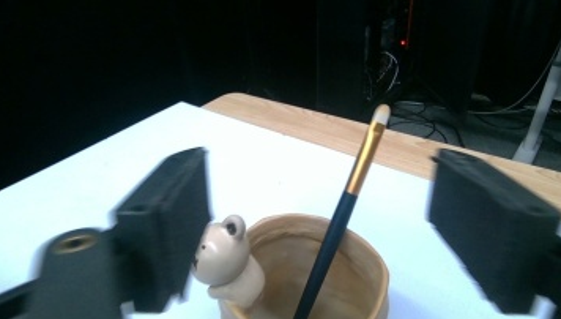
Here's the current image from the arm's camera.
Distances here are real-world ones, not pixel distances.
What's the distance between the spot at pixel <330, 0> and the spot at pixel <282, 65>? A rough figure will do. Spell it out.
Thirty-one centimetres.
How far is the spot at pixel <16, 166> from where the picture was taken? A rough figure will do. Spell it out.
Ninety-nine centimetres.
I want to know how far the spot at pixel <128, 101> is from the camera. A rough figure will do. Spell it out.
One hundred eighteen centimetres.
camera to the spot at pixel <415, 84> distance pls
A rough figure will do. Spell it out.
One hundred seventy-eight centimetres.
Report the depth value at the spot at pixel <282, 65>. A rough figure will do. Spell it out.
One hundred forty-one centimetres.
In this picture, how far from the camera is the spot at pixel <330, 0>? A rough figure will do. Spell it out.
One hundred twenty-one centimetres.
The spot at pixel <408, 150> and the spot at pixel <139, 3>: which one is nearer to the camera?
The spot at pixel <408, 150>.
